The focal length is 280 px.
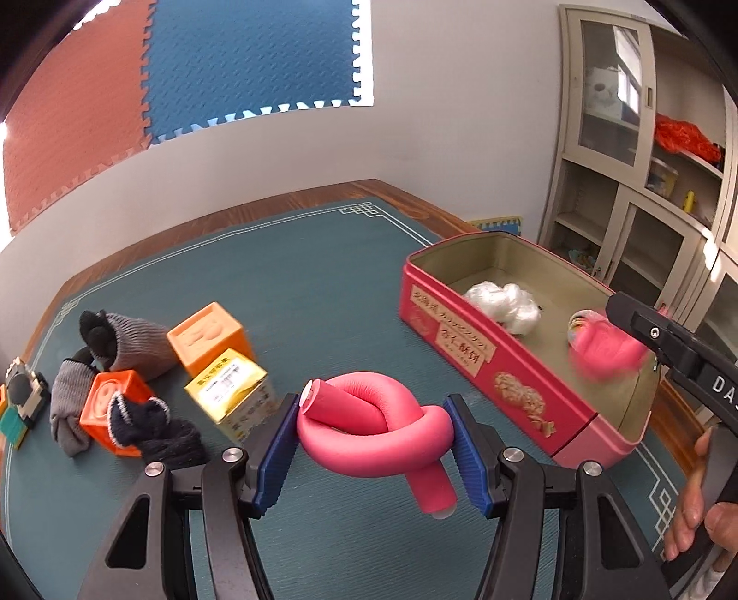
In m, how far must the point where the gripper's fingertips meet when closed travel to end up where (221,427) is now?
0.09

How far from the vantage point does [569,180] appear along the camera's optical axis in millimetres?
1050

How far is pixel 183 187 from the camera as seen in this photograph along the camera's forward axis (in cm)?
52.5

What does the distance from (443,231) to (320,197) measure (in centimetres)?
31.6

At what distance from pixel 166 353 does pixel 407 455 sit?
234mm

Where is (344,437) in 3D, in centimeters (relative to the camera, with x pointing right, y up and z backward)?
(-1.0, -3.8, -9.0)

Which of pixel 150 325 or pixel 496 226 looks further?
pixel 496 226

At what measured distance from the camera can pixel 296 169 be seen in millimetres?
638

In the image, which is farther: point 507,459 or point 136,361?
point 136,361

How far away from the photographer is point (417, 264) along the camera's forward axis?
0.858ft

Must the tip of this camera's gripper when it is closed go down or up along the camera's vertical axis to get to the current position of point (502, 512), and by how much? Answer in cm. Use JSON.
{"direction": "down", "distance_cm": 1.7}

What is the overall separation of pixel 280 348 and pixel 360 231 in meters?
0.26

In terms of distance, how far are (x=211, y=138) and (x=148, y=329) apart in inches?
22.55

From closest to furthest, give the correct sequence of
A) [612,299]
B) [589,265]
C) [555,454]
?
1. [612,299]
2. [555,454]
3. [589,265]

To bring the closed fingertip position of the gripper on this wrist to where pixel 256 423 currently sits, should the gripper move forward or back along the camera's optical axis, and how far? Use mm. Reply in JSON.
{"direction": "forward", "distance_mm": 37}

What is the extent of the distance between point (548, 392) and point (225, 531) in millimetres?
183

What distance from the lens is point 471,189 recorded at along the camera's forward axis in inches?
35.72

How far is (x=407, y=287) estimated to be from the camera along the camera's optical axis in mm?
249

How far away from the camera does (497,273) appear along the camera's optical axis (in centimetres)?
33.9

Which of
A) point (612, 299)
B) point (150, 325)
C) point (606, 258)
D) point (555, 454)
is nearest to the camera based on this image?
point (612, 299)

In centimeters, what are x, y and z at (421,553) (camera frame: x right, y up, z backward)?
(2.8, -13.5, -12.6)

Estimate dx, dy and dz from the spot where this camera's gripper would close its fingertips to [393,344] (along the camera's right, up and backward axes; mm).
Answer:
(19, 18, -125)

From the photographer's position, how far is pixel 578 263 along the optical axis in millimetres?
1203

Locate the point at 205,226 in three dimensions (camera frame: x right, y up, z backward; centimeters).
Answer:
(-37.0, 21.6, -51.8)

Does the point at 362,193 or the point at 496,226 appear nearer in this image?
the point at 362,193

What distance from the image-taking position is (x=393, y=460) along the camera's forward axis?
84 mm

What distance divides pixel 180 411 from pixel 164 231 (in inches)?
23.43
